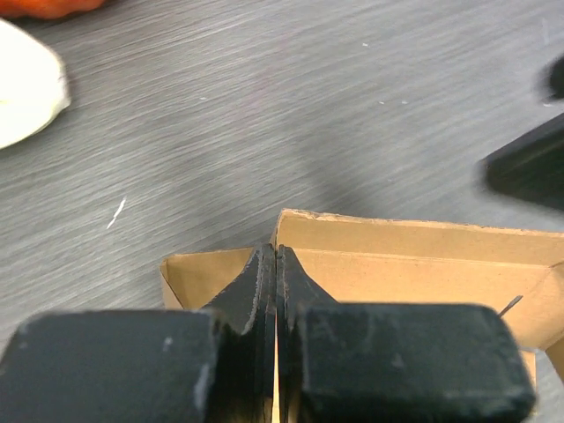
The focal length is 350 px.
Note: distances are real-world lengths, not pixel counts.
1. Determine the distance from the point at (470, 29) to the point at (313, 149).
around 8.1 inches
2. Which of the point at (330, 274) and the point at (470, 29) is at the front, depth-wise?
the point at (330, 274)
3. What's the depth to the point at (49, 186)?
around 9.9 inches
4. which of the point at (122, 237) and the point at (446, 109) does the camera see from farther away
the point at (446, 109)
5. What's the distance from my viewpoint to the point at (486, 286)?
around 8.0 inches
6. Let me know the depth of the point at (313, 149).
around 11.2 inches
